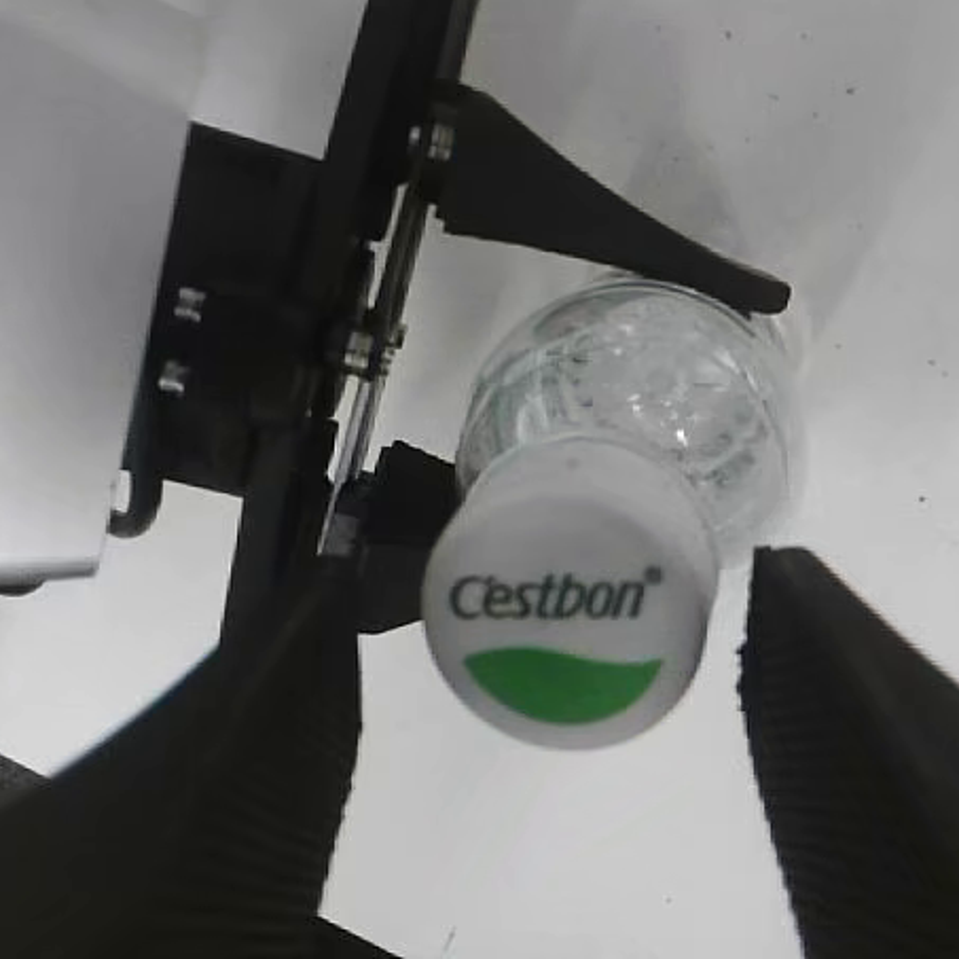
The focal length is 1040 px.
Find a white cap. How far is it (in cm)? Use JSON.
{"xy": [570, 587], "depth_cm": 10.4}
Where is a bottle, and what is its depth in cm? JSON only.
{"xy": [627, 462], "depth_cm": 11.1}
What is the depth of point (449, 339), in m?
0.28
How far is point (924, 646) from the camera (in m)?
0.28
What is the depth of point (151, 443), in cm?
17.5
